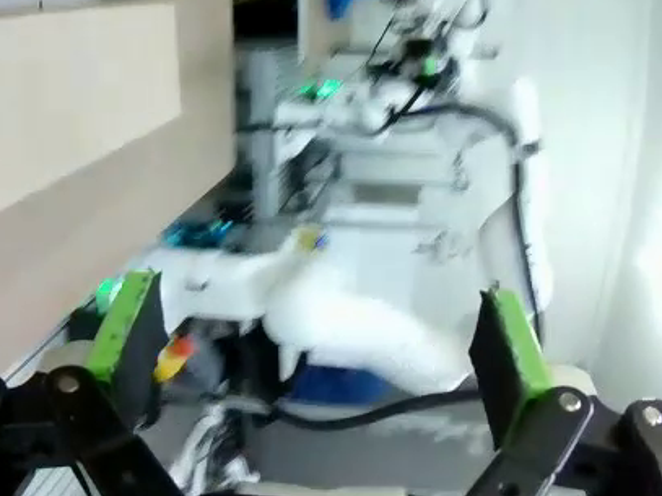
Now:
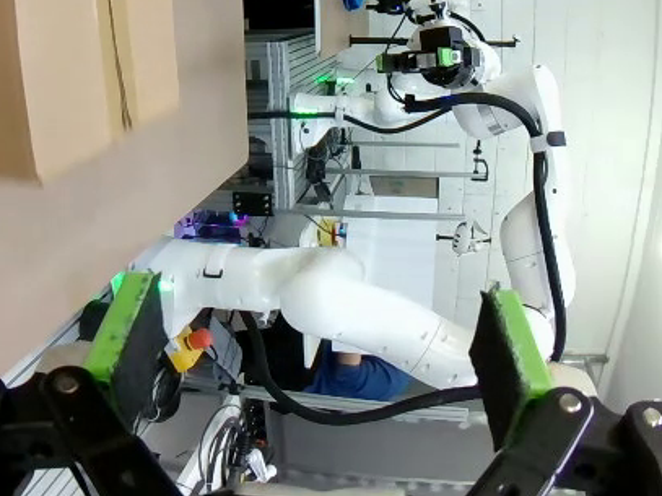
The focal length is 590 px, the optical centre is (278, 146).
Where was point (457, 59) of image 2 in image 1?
[438, 69]
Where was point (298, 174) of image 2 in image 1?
[281, 183]
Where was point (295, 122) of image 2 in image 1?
[278, 132]
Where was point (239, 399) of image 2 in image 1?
[220, 408]
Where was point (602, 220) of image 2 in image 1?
[580, 231]
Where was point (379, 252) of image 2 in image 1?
[361, 261]
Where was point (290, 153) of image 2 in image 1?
[272, 163]
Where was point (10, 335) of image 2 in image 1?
[4, 339]
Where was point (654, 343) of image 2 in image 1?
[632, 353]
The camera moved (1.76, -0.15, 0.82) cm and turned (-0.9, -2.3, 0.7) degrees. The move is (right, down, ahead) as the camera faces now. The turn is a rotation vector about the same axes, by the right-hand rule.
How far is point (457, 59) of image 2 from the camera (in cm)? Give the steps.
In image 1: (438, 69)
Lens distortion: too large to triangulate
Depth by eye ≈ 82.1 cm
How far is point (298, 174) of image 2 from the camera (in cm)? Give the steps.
In image 1: (281, 183)
Lens distortion: small
Without the rotation = (281, 183) rotated by (0.9, 2.3, -0.7) degrees = (305, 174)
Shift in x = 305 − 298 = 7 px, too small to triangulate
Depth by eye ≈ 207.1 cm
